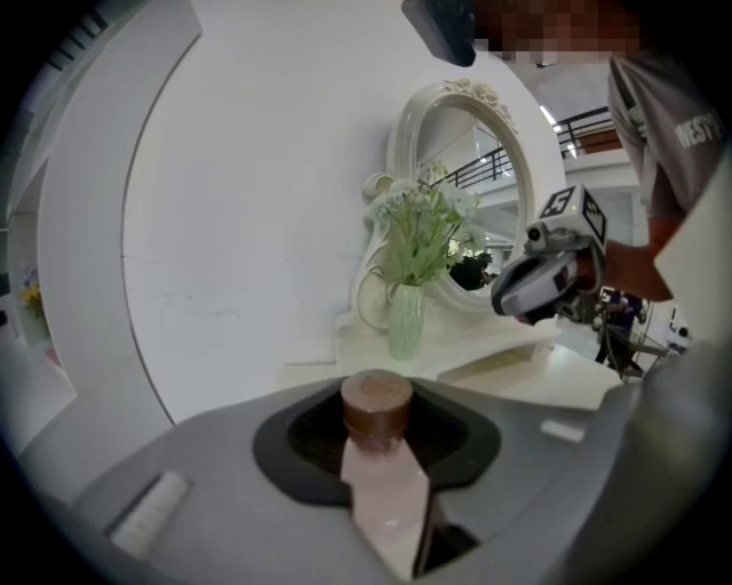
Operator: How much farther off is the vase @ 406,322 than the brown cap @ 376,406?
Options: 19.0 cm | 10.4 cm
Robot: 19.0 cm
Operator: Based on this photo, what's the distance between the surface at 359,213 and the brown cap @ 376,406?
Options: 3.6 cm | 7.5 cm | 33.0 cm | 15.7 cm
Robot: 33.0 cm
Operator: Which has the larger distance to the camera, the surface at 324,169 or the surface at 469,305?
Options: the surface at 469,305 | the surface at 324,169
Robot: the surface at 469,305
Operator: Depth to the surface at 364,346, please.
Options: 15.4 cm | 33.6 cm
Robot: 33.6 cm
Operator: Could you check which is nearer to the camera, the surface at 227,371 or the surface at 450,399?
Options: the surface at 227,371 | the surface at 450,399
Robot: the surface at 450,399
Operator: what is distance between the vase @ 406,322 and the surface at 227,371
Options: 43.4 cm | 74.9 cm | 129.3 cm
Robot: 43.4 cm
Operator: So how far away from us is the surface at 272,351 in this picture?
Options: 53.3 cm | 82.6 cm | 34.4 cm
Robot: 34.4 cm
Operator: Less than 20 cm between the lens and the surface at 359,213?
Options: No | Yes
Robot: No
